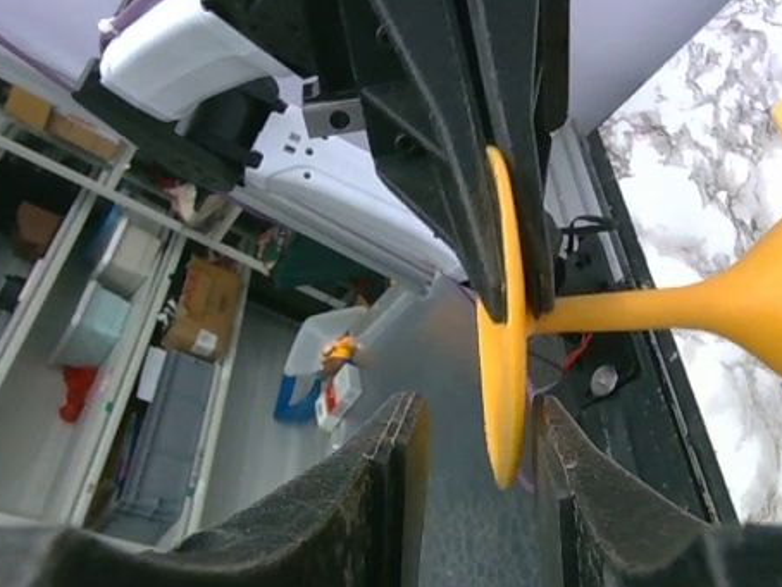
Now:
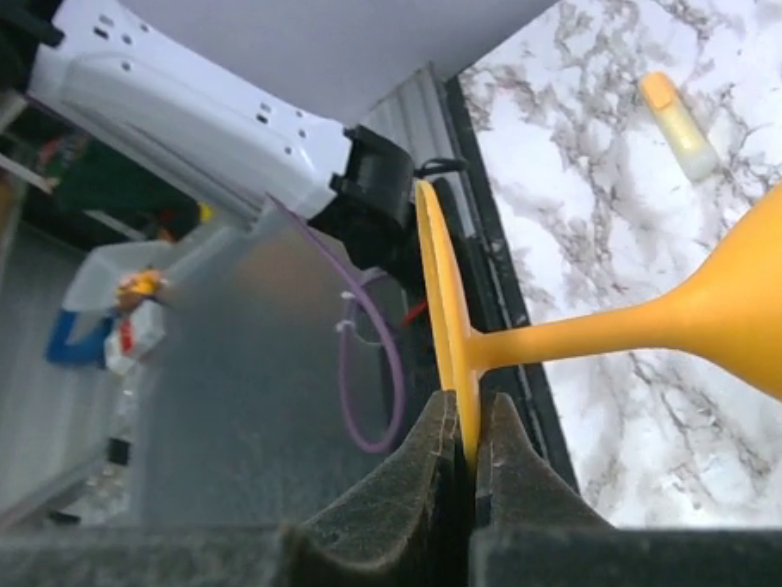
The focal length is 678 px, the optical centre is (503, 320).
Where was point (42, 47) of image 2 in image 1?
[246, 169]
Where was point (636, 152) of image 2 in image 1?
[774, 181]
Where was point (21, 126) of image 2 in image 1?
[243, 221]
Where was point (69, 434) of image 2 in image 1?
hidden
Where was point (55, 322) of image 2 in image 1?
[280, 386]
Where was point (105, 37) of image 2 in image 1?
[293, 151]
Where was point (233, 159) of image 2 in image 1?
[398, 240]
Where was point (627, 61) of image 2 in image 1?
[759, 90]
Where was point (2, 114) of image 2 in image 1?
[228, 215]
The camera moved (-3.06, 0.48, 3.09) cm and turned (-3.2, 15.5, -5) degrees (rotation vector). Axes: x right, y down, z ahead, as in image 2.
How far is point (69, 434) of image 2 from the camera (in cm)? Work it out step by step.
Same point in image 1: hidden, so can't triangulate
Depth: about 233.9 cm
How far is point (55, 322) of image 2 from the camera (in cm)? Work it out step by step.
Same point in image 1: (280, 386)
Lens distortion: small
Corrected for the turn = (280, 386) rotated by (3.2, -15.5, 5) degrees = (48, 323)
Disparity in x = 48 - 55 = -7 px, too small to triangulate
Depth: about 247.6 cm
